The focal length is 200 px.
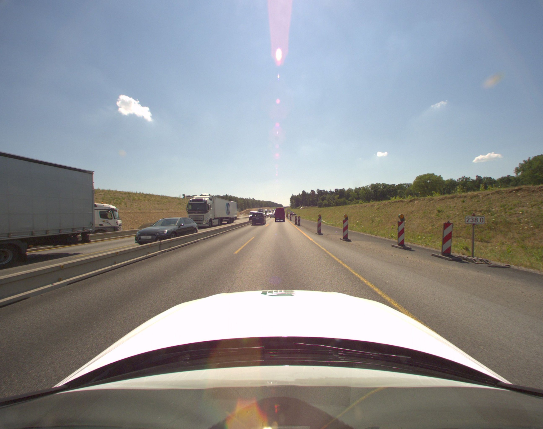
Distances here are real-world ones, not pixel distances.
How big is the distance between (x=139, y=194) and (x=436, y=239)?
92.8 m

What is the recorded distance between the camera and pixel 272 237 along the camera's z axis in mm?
13443

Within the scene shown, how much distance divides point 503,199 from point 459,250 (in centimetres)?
700

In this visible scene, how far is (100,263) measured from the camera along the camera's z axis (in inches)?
216

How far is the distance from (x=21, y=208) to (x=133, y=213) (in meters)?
57.2

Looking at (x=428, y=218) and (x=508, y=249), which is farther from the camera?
(x=428, y=218)

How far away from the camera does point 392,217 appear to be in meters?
20.6

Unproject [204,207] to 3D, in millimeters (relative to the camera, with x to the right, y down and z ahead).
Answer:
(-8759, -722, 25298)

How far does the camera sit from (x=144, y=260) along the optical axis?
7.09 meters

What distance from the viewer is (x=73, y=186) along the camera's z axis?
328 inches

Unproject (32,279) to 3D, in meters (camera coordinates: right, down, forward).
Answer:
(-4.75, 1.28, 3.98)

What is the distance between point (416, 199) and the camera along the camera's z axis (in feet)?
66.2

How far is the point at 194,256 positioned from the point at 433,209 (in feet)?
59.5

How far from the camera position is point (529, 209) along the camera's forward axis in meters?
9.97

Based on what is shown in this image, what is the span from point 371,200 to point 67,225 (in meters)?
34.8

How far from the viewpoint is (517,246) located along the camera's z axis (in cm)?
841

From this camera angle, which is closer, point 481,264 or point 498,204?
point 481,264

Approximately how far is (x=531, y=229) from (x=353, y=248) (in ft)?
25.9

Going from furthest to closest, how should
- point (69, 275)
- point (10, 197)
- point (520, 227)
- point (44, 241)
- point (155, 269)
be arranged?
point (520, 227)
point (44, 241)
point (10, 197)
point (155, 269)
point (69, 275)

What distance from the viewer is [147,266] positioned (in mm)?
6217

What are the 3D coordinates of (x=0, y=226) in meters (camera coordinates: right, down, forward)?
(-8.35, 0.41, 6.19)

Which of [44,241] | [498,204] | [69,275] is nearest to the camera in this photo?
[69,275]

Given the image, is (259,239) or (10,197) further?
(259,239)
